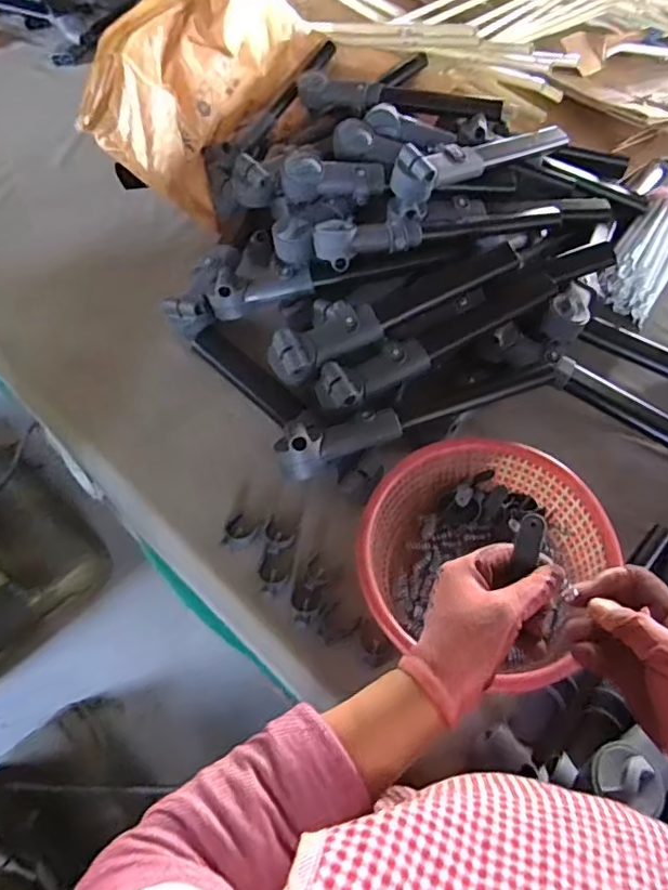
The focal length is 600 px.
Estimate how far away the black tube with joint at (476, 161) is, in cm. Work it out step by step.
Edges: (392, 196), (558, 127)
True size ≈ 30.6 cm
Apparent size = √((558 − 392)² + (196 − 127)²) = 180 px
Depth = focal length × true size ÷ apparent size = 600 × 30.6 ÷ 180 = 102.0 cm
